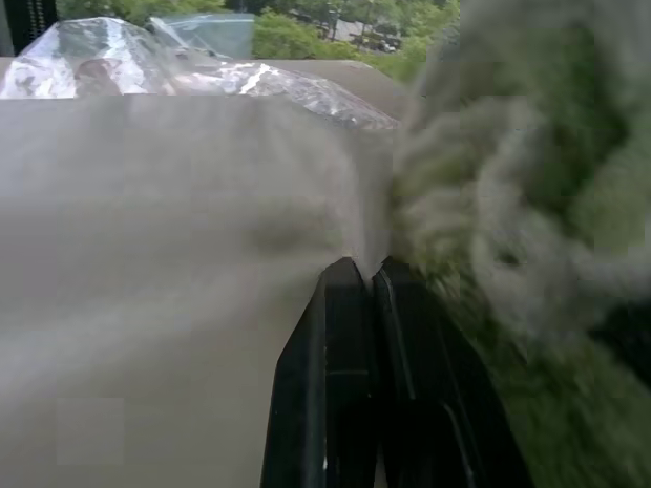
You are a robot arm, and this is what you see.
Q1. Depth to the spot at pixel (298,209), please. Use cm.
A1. About 11.3 cm from the camera.

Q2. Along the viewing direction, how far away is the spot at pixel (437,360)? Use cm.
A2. Depth: 6.3 cm.

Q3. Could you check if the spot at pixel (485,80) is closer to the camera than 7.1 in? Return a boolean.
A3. true

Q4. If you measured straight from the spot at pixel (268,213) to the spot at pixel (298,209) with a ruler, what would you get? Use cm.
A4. The distance is about 0.8 cm.

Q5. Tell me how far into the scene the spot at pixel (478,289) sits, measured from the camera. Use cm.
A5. Roughly 8.1 cm from the viewpoint.

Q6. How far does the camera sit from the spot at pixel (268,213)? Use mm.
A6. The camera is 113 mm from the spot at pixel (268,213).

